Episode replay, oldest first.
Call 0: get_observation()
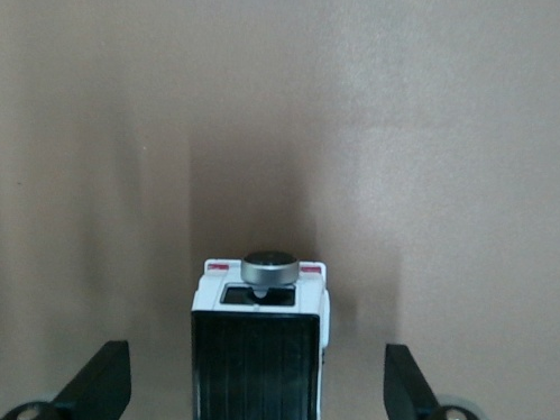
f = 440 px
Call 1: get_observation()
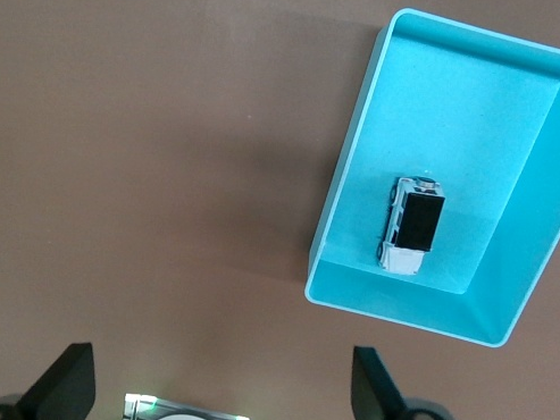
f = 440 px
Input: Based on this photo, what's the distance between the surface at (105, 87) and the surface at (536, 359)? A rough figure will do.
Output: Somewhere around 70 cm.
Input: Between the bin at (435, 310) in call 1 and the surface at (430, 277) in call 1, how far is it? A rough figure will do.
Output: They're about 6 cm apart.
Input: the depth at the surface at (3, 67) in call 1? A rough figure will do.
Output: The depth is 52 cm.
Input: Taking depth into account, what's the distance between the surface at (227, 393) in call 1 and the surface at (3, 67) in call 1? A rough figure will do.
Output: Estimated: 55 cm.
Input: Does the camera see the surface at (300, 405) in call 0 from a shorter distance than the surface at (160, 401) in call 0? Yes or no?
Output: Yes.
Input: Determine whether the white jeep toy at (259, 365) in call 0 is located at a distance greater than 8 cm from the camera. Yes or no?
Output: Yes.
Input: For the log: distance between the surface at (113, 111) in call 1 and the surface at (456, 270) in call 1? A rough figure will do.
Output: Straight line: 49 cm.
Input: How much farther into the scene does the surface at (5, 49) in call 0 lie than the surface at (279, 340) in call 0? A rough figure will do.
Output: It's 3 cm farther away.
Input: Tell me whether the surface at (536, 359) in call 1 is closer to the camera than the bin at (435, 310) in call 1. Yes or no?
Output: No.
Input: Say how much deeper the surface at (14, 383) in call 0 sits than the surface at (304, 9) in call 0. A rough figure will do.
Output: About 3 cm.
